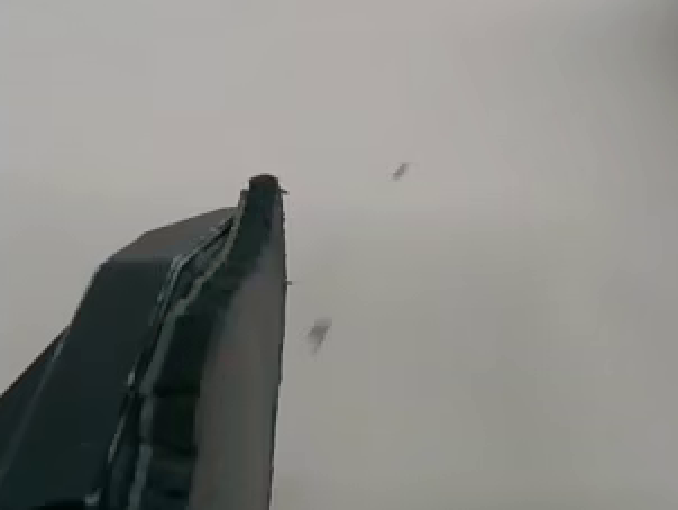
In camera coordinates, pixel (x=270, y=349) has a depth of eighty-five millimetres.
The range from the camera to pixel (x=189, y=322) is sixty-seven millimetres.
From the lens, pixel (x=176, y=315) is about sixty-eight millimetres away.
Measured from the camera, pixel (x=30, y=454) is fifty-nine millimetres away.
